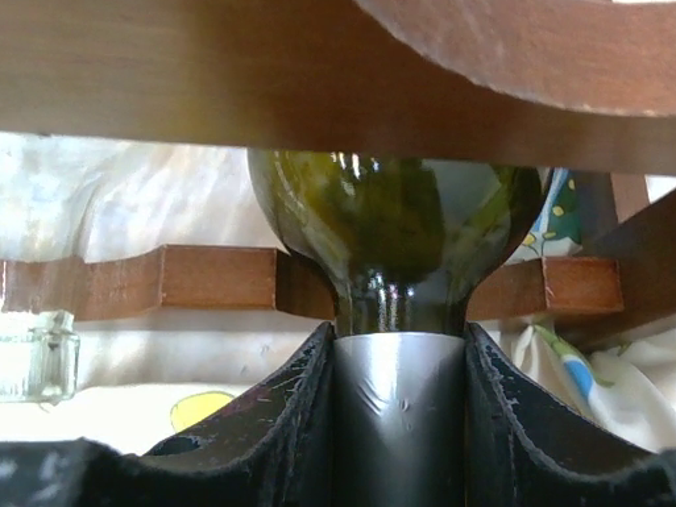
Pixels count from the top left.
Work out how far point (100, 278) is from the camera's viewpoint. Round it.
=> 15 centimetres.
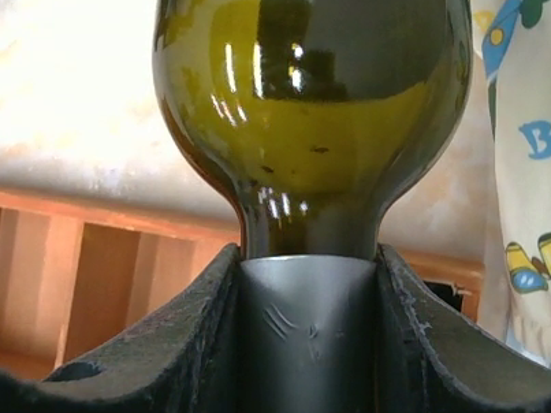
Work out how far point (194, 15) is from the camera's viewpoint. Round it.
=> 11 centimetres.
